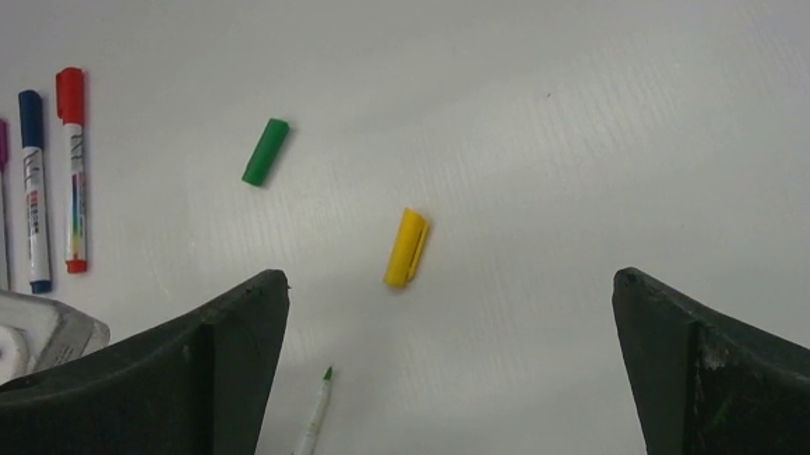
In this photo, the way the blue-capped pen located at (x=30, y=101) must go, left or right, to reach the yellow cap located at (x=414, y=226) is right.
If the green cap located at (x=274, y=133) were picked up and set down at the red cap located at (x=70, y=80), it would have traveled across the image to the left.
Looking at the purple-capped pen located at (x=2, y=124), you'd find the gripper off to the right in this shot.
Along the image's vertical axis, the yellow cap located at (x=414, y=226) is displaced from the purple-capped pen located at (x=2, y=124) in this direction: down.
